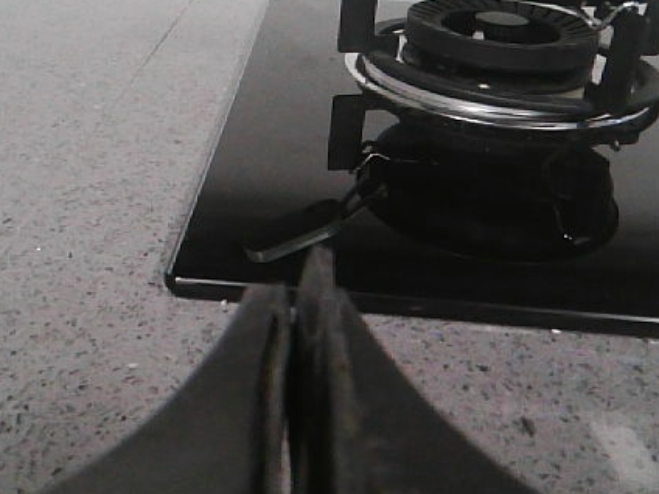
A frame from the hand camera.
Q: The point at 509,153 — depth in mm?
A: 356
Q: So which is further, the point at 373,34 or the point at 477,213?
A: point at 373,34
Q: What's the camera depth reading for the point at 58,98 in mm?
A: 388
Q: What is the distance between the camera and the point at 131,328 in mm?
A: 234
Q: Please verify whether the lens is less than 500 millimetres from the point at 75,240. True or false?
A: true
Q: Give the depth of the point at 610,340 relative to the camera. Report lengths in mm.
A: 247
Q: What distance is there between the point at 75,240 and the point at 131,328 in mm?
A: 58
